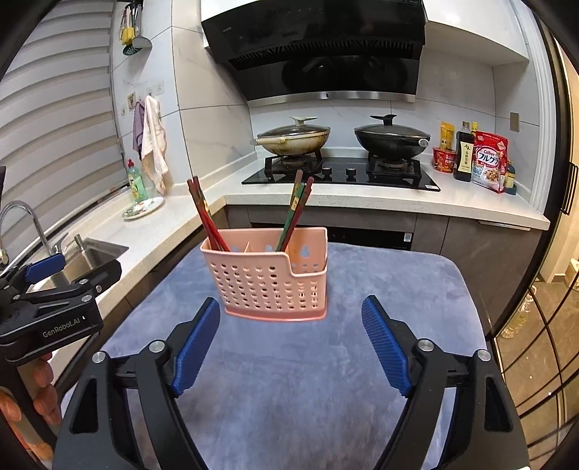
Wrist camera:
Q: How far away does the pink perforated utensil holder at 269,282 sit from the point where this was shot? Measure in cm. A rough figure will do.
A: 33 cm
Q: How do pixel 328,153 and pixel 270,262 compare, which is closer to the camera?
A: Pixel 270,262
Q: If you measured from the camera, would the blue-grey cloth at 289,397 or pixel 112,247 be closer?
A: The blue-grey cloth at 289,397
